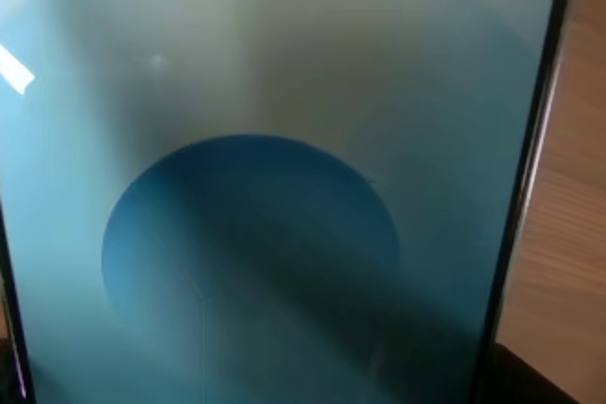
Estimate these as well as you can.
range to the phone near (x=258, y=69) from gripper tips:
51 mm
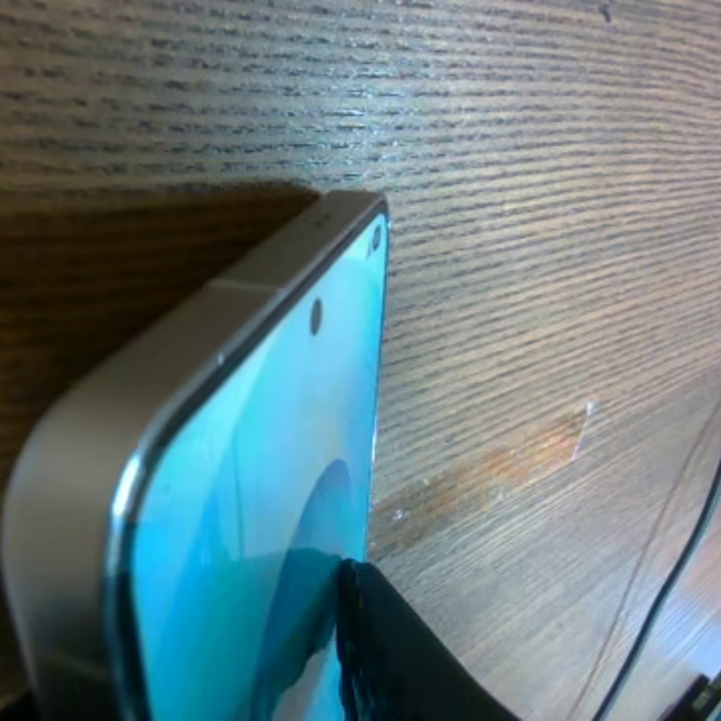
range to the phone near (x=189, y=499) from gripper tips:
51 mm
